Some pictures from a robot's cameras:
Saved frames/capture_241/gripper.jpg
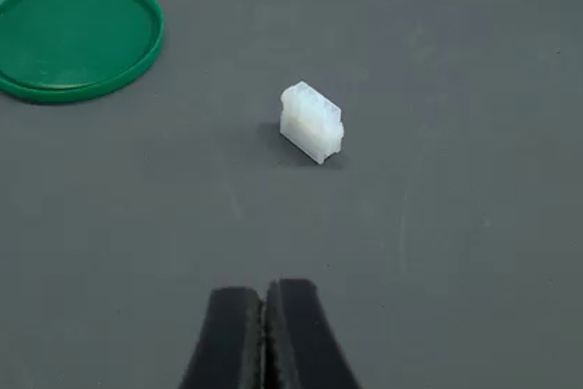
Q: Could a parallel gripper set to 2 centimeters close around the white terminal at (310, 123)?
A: No
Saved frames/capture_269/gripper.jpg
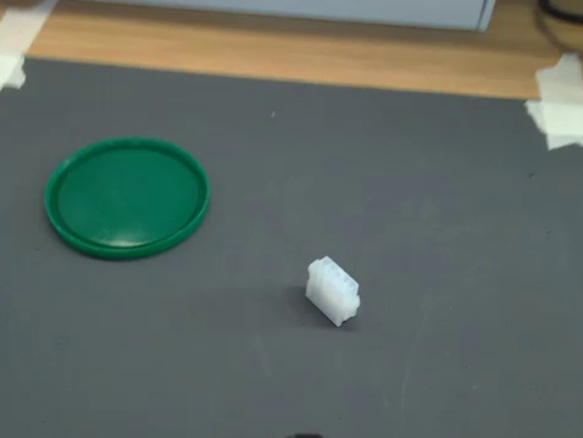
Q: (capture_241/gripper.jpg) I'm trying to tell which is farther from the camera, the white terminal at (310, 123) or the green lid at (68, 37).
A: green lid
